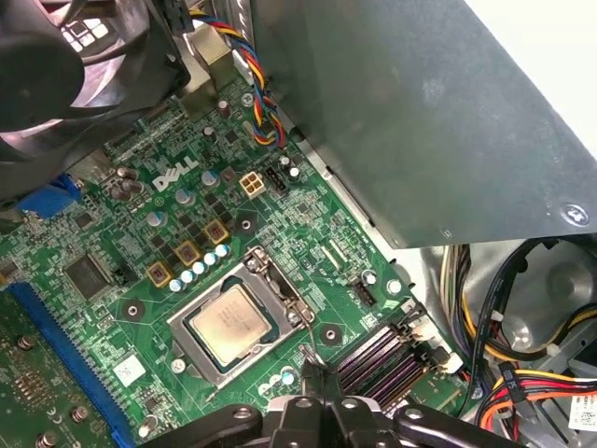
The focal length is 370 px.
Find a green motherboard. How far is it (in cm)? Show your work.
Position in the image: (103, 261)
Endpoints: (86, 362), (322, 177)
Apparent size = √((322 − 86)² + (362 − 177)²) = 300 px
True size ≈ 16.0 cm
Distance = focal length × true size ÷ apparent size = 370 × 16.0 ÷ 300 = 19.7 cm
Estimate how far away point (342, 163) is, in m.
0.196
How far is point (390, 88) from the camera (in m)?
0.109
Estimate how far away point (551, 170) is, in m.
0.077
